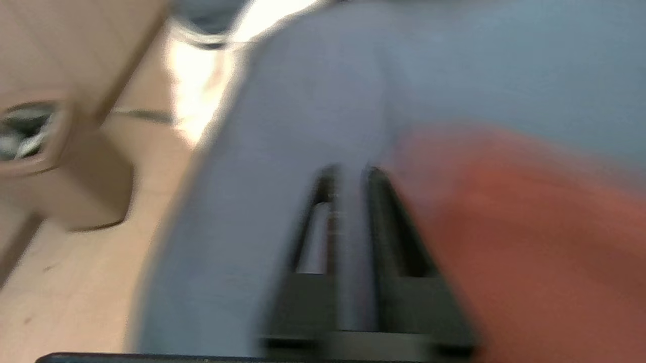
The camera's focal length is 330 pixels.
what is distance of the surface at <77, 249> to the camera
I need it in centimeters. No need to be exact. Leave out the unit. 93
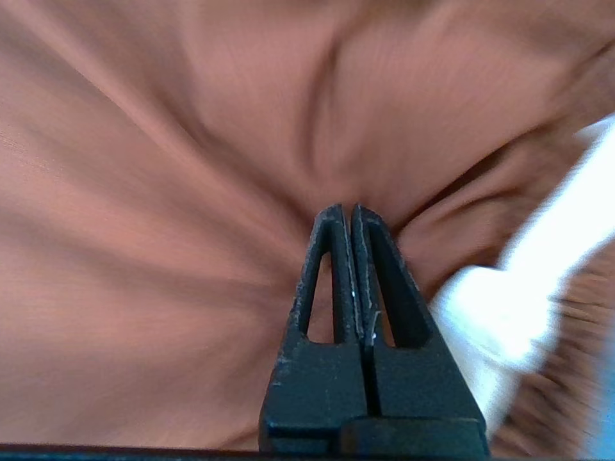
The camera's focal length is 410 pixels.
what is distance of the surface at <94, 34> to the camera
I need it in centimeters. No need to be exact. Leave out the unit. 12
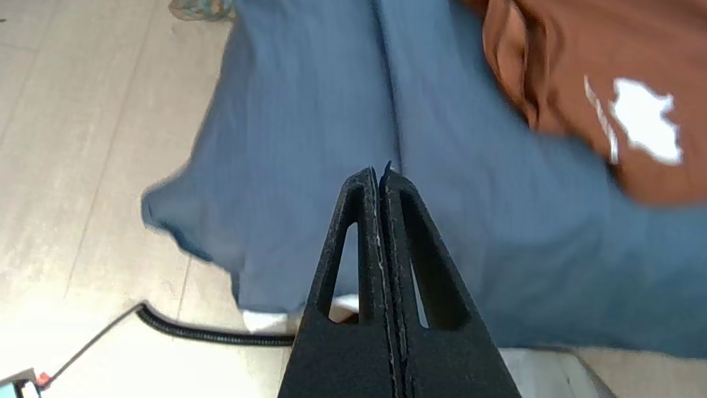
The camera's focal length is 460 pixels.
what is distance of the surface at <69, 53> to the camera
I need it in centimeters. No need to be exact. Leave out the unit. 102
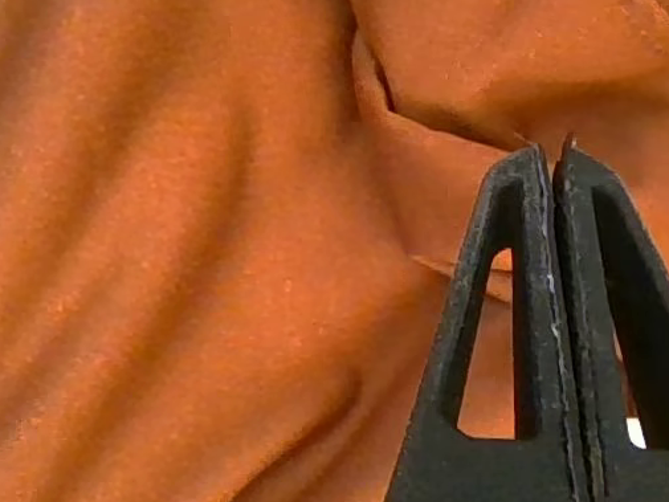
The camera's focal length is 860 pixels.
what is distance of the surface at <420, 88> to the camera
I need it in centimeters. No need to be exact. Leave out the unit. 19
